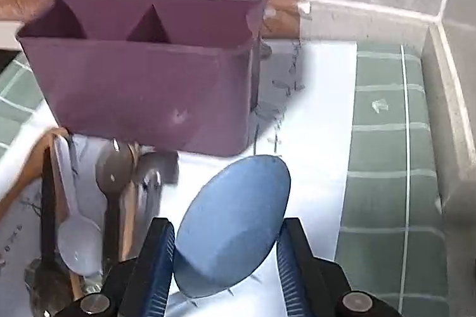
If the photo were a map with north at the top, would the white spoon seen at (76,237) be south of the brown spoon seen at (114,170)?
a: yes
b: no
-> a
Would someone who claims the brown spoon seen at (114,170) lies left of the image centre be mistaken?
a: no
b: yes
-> a
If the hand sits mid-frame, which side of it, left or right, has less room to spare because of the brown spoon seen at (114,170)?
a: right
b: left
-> b
